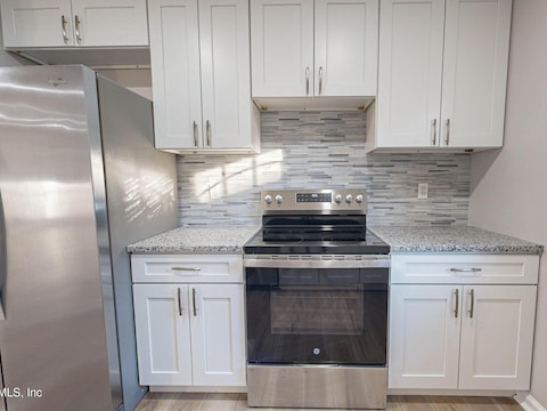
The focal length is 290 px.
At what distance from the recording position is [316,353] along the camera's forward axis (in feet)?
5.05

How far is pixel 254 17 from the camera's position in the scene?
5.59ft

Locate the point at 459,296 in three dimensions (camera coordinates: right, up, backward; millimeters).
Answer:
(999, -485, -1450)

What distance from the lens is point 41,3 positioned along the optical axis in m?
1.80

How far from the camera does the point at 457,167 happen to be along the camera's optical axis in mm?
1998

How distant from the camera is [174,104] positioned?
5.99 ft

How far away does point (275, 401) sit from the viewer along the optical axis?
62.8 inches

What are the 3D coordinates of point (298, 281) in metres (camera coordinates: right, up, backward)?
(0.13, -0.40, -1.50)

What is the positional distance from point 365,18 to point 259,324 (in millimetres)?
1823

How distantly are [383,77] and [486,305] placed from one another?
4.60 feet

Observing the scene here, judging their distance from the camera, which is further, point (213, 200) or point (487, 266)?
point (213, 200)

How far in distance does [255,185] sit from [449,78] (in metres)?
1.43

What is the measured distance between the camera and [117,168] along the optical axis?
1517 mm

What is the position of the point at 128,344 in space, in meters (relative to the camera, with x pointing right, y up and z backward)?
(-0.76, -0.74, -1.62)

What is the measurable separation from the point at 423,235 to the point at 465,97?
0.86 meters

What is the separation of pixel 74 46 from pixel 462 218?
2.78 metres

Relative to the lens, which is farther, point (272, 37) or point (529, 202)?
point (272, 37)

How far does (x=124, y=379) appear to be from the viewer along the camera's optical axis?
1588 millimetres

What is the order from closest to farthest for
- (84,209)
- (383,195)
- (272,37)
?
(84,209)
(272,37)
(383,195)

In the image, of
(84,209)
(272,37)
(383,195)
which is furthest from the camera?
(383,195)

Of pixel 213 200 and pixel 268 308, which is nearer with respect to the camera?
pixel 268 308

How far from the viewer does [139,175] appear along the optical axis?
1.72 m

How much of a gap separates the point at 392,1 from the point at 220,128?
1241 mm
